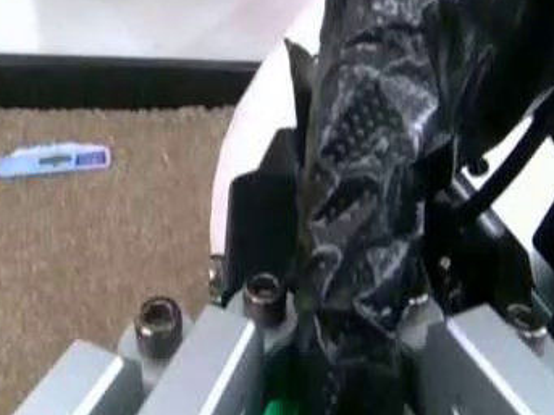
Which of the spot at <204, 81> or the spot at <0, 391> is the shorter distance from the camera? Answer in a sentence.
The nearer to the camera, of the spot at <204, 81> and the spot at <0, 391>, is the spot at <0, 391>.

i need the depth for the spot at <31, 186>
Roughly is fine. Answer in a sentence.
The distance between the lens and the spot at <31, 186> is 49 centimetres.

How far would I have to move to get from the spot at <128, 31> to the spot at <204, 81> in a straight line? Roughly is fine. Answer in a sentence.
The spot at <128, 31> and the spot at <204, 81> are 9 centimetres apart.

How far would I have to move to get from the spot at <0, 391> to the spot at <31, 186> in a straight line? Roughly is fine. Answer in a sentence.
The vector from the spot at <0, 391> to the spot at <31, 186> has a length of 15 centimetres.

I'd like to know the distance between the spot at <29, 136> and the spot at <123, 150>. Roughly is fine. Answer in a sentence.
A straight line from the spot at <29, 136> to the spot at <123, 150> would be 9 centimetres long.

